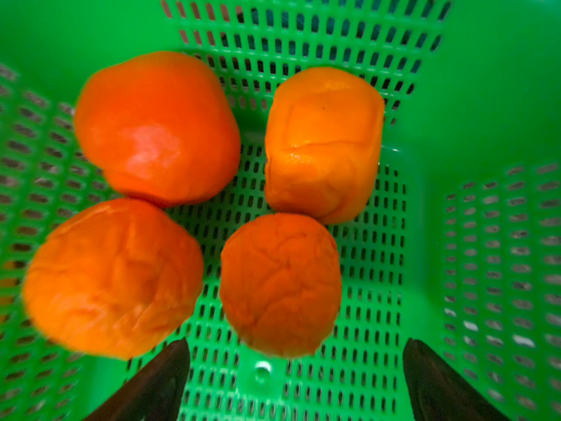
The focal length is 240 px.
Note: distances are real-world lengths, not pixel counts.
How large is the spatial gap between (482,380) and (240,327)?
122mm

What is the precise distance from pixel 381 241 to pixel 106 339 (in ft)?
0.496

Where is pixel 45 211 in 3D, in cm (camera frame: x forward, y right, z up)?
(12.1, -11.3, 0.0)

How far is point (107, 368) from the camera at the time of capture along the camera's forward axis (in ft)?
0.486

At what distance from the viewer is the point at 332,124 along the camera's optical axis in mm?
107

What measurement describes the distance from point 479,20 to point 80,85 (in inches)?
7.33

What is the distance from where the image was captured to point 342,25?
0.111 metres

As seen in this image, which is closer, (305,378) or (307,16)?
(307,16)

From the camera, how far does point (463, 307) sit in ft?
0.410

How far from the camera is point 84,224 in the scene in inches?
4.05

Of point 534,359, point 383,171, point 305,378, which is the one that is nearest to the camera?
point 534,359

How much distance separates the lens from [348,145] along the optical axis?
104 mm

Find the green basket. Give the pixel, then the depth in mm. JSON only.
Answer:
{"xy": [507, 109], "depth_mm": 103}

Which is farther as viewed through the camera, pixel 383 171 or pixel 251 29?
pixel 383 171

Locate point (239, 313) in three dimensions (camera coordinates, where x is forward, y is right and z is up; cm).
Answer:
(9.9, -1.7, -4.0)

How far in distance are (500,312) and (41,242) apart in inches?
8.80

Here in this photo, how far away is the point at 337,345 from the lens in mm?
143

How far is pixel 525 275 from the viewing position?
0.098 metres
